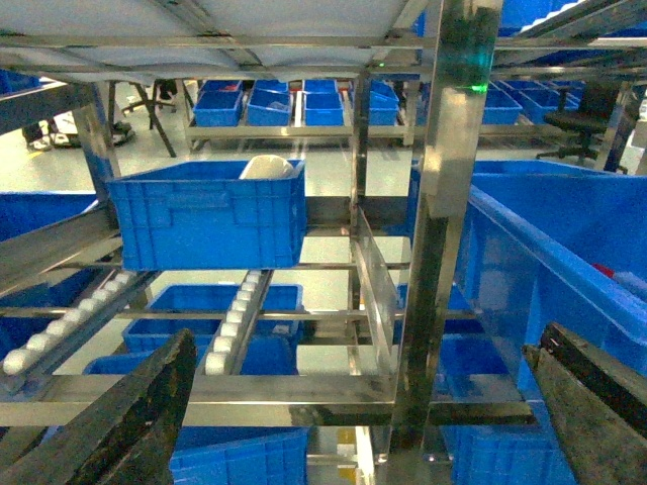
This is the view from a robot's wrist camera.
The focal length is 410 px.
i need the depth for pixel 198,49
539 millimeters
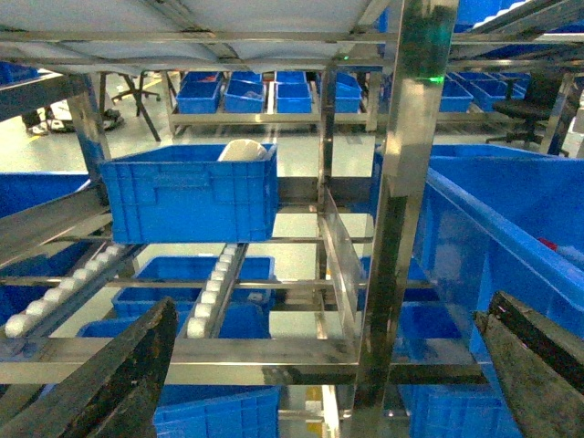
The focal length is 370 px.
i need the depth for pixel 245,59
732 millimeters
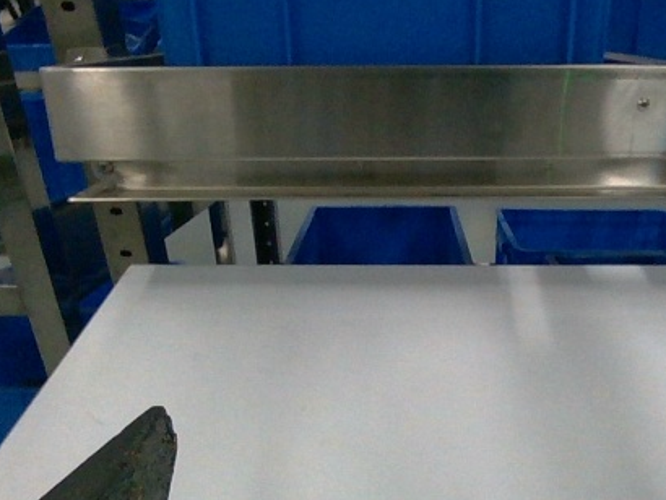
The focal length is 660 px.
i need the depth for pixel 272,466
387 millimeters
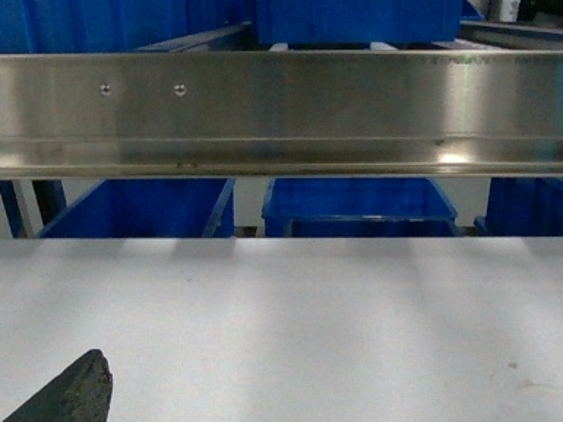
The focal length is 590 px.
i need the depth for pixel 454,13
952 millimeters
